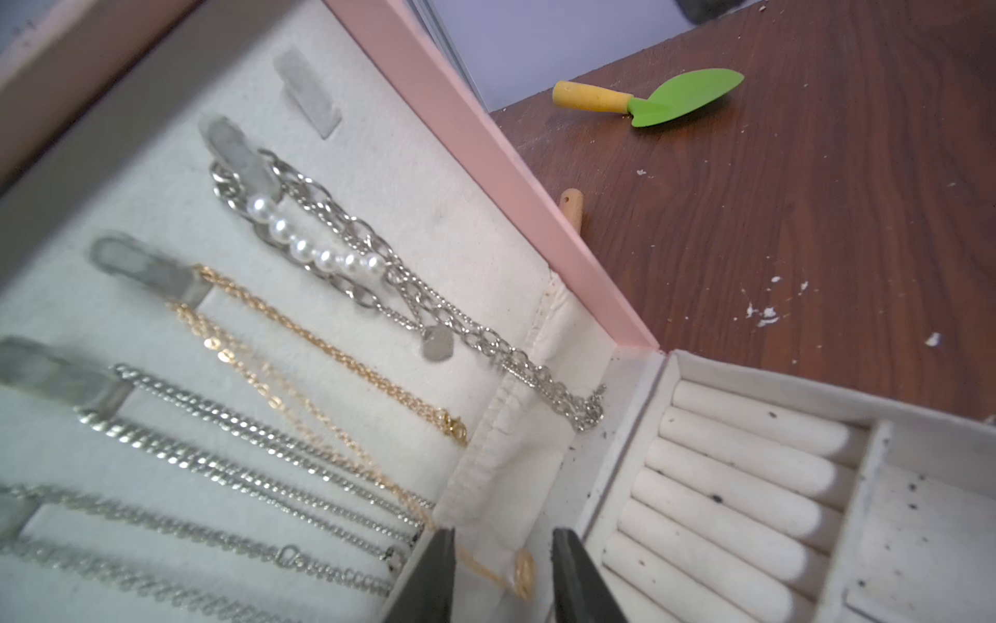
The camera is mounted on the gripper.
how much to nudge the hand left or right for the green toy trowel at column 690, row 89 right by 7.3 inches
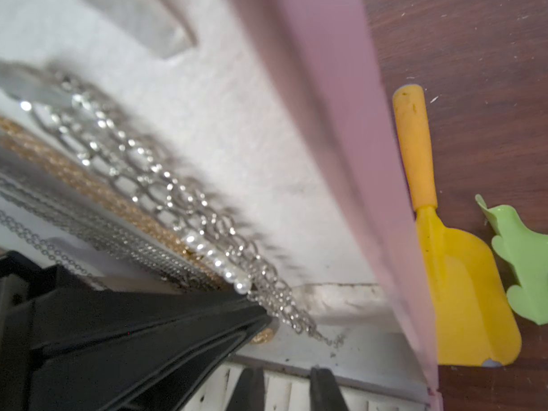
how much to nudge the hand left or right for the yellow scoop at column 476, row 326 right by 4.6 inches
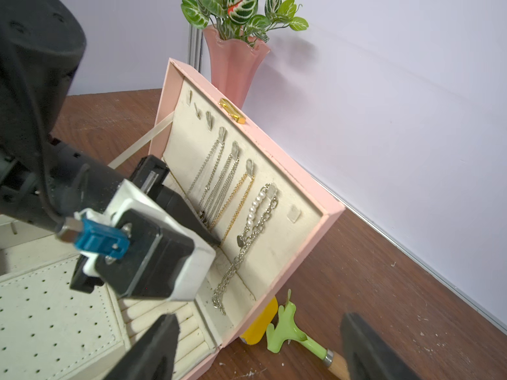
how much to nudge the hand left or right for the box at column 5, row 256 left by 11.6 inches
